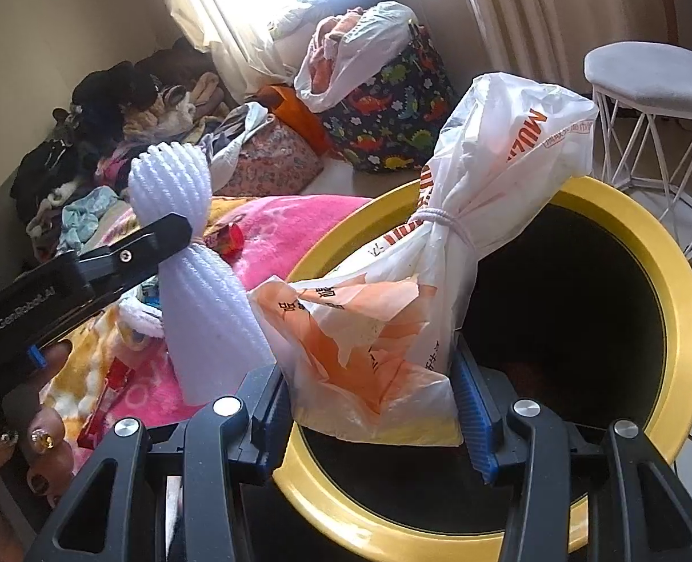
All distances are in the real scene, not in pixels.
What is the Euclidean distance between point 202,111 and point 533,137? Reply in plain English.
The straight-line distance between point 202,111 and point 533,137 is 194.8 cm.
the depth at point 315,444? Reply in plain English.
Point 315,444 lies at roughly 19.4 cm from the camera.
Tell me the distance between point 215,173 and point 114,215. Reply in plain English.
A straight line from point 215,173 to point 114,215 would be 47.7 cm long.
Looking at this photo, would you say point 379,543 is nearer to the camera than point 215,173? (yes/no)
Yes
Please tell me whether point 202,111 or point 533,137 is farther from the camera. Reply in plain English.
Ranking point 202,111 and point 533,137 by depth, the farther comes out as point 202,111.
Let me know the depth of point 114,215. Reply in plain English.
Relative to the camera, point 114,215 sits at a depth of 120.5 cm.
